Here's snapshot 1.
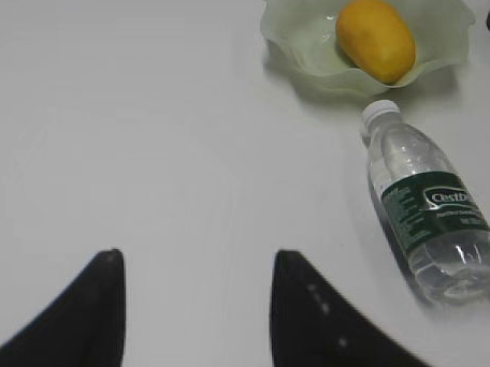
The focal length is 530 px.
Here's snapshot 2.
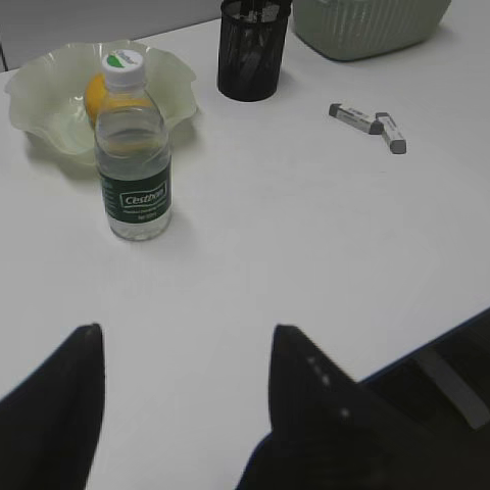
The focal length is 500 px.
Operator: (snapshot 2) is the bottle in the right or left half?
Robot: left
